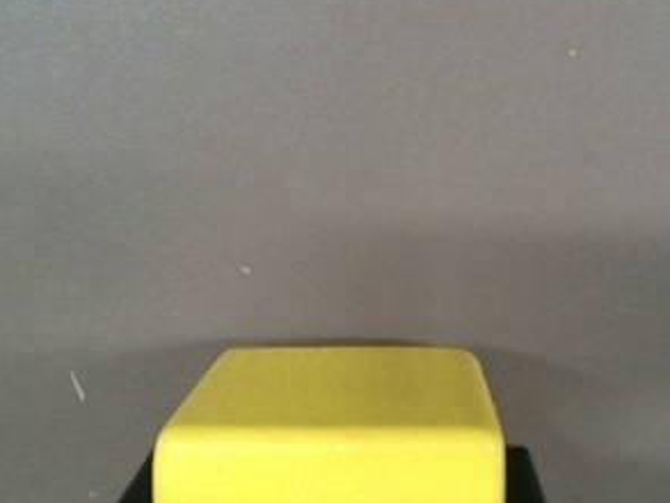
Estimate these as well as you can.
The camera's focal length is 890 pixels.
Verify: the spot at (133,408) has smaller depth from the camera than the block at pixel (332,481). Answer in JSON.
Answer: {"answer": false}
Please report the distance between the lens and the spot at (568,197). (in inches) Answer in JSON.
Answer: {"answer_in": 6.8}
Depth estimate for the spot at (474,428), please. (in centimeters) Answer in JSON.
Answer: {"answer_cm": 13.1}
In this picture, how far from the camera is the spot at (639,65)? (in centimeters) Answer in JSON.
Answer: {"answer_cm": 16.8}
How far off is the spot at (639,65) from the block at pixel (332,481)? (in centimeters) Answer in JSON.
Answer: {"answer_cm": 9.9}
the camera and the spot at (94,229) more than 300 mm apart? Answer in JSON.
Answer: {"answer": false}
